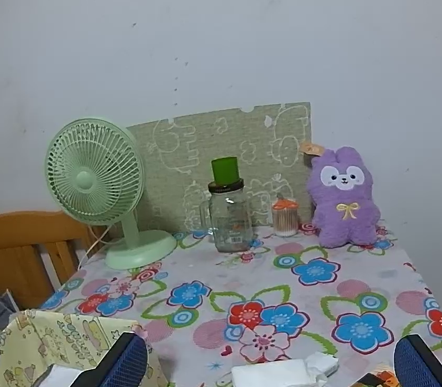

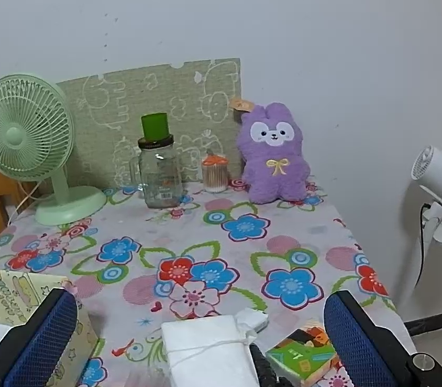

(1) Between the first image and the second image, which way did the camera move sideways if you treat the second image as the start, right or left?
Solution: left
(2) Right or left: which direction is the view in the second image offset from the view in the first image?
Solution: right
